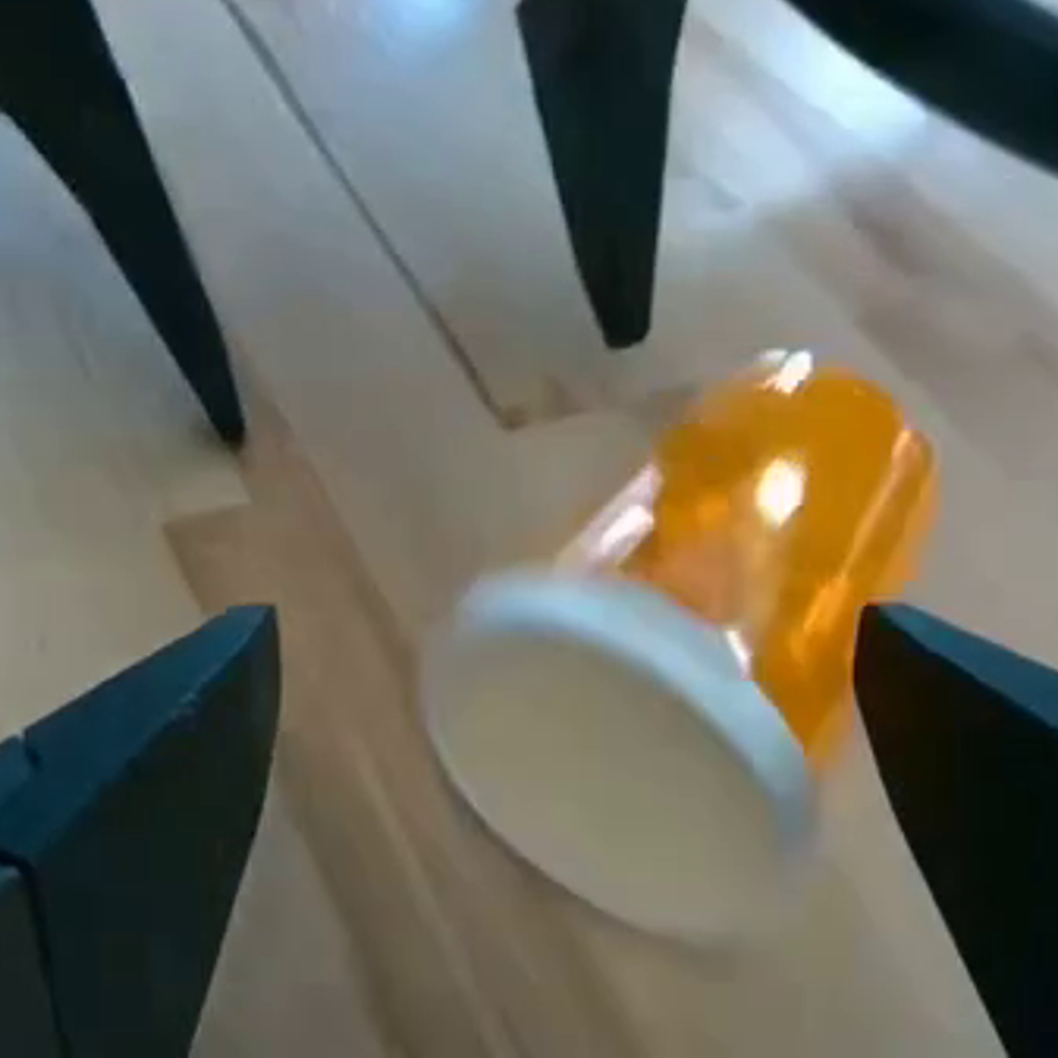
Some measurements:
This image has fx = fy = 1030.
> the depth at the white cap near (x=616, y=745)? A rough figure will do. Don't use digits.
Eleven centimetres.
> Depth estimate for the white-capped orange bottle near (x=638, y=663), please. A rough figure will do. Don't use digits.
Ten centimetres.
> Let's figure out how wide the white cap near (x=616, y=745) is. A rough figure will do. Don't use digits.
Four centimetres.
